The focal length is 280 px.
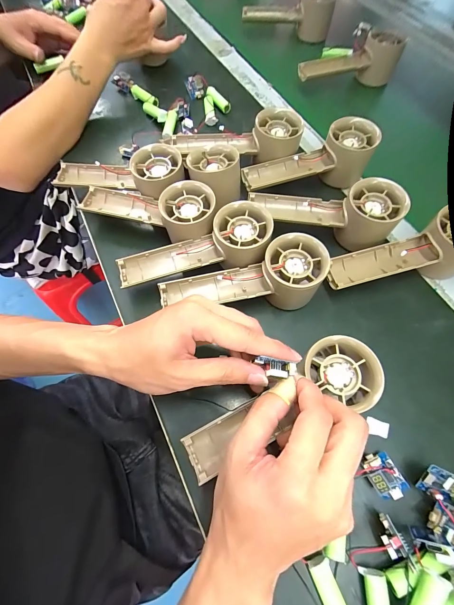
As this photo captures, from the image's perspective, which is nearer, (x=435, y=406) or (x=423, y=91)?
(x=435, y=406)

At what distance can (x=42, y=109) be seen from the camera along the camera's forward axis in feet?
1.16

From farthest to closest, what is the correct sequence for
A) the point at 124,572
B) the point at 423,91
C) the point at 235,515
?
1. the point at 423,91
2. the point at 124,572
3. the point at 235,515

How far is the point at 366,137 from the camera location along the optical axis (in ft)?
1.05

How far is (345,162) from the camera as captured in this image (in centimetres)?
32.0

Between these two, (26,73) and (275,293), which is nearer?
(275,293)

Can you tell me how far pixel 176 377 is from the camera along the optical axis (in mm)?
187

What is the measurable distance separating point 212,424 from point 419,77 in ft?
2.07

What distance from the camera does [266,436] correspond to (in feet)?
0.57

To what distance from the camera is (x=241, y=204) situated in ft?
0.91

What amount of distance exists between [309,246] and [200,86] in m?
0.35

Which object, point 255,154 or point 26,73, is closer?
point 255,154

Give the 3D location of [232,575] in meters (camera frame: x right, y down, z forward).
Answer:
(0.003, 0.164, 0.166)

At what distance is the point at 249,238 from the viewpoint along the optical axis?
0.883 feet

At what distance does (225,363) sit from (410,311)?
208 mm

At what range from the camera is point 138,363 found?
18.7 cm

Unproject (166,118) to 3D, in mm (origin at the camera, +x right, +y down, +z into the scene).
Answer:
(-87, -267, 401)

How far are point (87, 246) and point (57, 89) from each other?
1.022 ft

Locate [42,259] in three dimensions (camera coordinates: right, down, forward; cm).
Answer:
(-40.4, -9.3, 60.8)

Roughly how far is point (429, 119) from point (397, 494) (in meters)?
0.65

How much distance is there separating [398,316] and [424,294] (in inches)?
1.66

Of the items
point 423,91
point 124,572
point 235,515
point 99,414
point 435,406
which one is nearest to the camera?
point 235,515

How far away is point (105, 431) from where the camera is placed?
35.9 centimetres
